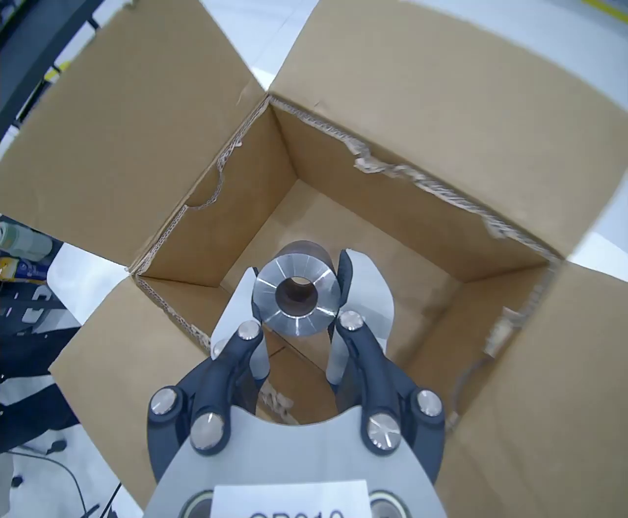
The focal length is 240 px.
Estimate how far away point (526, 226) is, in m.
0.171
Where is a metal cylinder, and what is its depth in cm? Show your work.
Location: (284, 302)
Endpoints: (254, 302), (336, 278)
Span in pixels = sqrt((336 - 254)^2 + (302 - 278)^2) = 85 px
Actual span ≈ 3.7 cm
Depth = focal length * actual span / span in pixels = 240 * 3.7 / 85 = 10.4 cm
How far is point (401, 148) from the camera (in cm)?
19.8
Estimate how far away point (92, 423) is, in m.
0.194
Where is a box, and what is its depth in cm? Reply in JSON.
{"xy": [404, 135], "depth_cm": 19.7}
